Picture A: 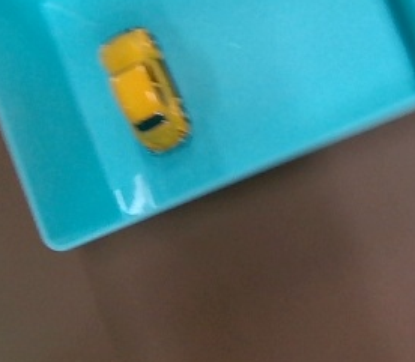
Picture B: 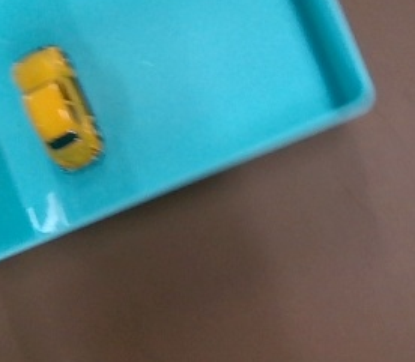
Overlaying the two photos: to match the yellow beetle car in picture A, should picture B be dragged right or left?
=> Right.
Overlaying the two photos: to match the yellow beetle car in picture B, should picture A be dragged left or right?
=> Left.
